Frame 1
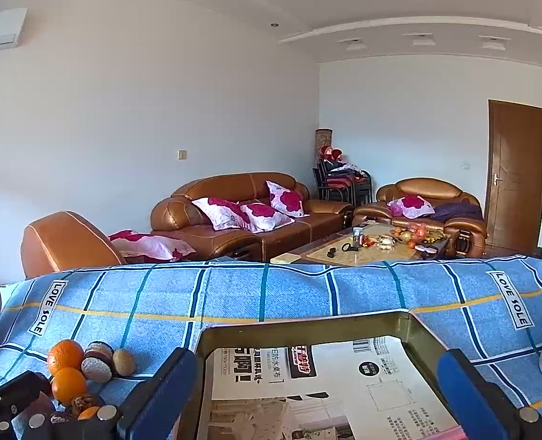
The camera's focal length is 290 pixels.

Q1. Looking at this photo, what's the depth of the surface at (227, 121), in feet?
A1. Roughly 10.1 ft.

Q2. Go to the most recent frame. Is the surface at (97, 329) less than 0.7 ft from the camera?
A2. No.

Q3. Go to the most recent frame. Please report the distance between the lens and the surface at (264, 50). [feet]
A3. Roughly 11.0 ft.

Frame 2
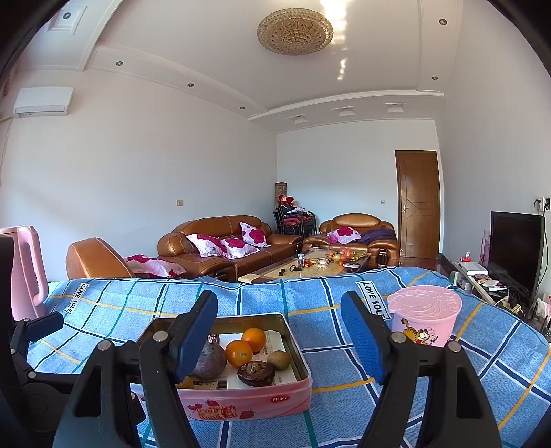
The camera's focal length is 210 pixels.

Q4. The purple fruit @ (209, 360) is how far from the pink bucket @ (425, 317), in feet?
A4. Roughly 0.8 ft.

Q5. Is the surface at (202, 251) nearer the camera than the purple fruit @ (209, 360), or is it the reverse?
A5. The purple fruit @ (209, 360).

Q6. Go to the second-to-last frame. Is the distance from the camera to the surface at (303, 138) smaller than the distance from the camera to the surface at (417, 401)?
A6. No.

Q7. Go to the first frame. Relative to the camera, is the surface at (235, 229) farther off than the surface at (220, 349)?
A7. Yes.

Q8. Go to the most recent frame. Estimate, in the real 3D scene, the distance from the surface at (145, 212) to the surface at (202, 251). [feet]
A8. Roughly 3.0 ft.

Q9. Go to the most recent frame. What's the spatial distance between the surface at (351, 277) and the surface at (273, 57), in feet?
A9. Roughly 9.3 ft.

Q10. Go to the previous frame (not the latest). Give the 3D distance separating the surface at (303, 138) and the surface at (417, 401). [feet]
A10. Roughly 14.0 ft.

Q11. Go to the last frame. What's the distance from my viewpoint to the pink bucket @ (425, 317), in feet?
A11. Roughly 0.6 ft.

